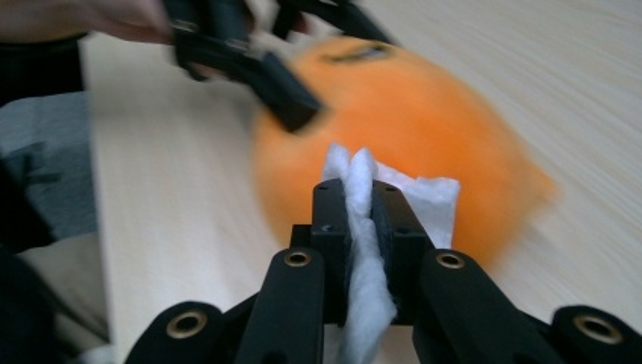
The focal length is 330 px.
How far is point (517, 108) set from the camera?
25.9cm

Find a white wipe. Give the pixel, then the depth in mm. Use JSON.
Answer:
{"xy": [362, 197], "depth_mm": 102}

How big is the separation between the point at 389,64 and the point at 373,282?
100 millimetres

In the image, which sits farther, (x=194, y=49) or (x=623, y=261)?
(x=623, y=261)

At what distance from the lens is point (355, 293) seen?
0.077 meters

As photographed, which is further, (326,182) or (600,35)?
(600,35)

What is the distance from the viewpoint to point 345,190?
0.359ft

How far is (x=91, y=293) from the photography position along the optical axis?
0.882 ft

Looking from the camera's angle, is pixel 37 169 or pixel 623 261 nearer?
pixel 623 261

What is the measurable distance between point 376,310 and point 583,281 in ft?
0.550

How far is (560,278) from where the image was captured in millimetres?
177

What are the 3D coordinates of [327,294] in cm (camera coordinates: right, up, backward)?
(0.2, -2.6, -7.7)

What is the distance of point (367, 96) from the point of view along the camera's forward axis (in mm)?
138

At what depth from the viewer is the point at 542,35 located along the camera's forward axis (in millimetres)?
320

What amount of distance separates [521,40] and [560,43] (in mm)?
35

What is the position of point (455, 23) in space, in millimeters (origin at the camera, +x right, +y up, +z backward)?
(141, 167, -342)

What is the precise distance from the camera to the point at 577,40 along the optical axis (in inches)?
12.31

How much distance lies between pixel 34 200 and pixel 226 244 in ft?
4.205
